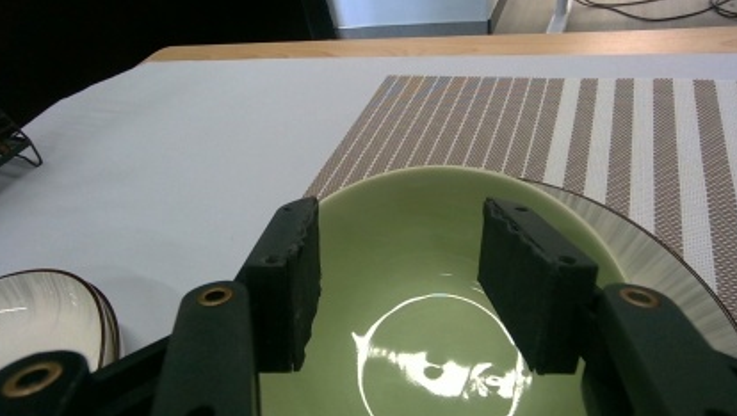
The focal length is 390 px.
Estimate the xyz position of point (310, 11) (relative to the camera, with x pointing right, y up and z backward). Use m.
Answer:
(-0.218, 0.742, -1.447)

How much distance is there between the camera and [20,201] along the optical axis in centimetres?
36.6

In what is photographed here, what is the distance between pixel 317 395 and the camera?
0.477ft

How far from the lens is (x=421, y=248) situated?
0.176m

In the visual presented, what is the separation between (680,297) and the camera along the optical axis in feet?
0.486

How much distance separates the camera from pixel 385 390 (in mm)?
165

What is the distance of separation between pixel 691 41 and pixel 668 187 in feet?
0.649

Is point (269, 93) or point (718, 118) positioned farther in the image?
point (269, 93)

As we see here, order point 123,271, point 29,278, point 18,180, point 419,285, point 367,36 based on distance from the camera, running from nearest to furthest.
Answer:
point 419,285 → point 29,278 → point 123,271 → point 18,180 → point 367,36

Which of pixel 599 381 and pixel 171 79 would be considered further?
pixel 171 79

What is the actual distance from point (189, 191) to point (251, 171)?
5.4cm

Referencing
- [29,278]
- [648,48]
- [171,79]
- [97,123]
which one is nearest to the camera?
[29,278]

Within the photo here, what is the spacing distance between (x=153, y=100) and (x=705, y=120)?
515mm

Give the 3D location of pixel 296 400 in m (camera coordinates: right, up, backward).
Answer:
(-0.024, -0.064, -0.128)

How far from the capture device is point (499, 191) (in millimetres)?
138

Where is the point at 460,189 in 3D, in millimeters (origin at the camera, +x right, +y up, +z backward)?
(37, 8, -155)

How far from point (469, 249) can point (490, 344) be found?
41 millimetres

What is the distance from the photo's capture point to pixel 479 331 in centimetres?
17.0

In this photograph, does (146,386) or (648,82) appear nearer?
(146,386)

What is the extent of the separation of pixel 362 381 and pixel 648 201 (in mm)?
178

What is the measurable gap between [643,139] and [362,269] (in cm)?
19.8

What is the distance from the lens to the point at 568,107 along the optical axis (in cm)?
27.5

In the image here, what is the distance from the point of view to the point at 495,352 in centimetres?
16.5
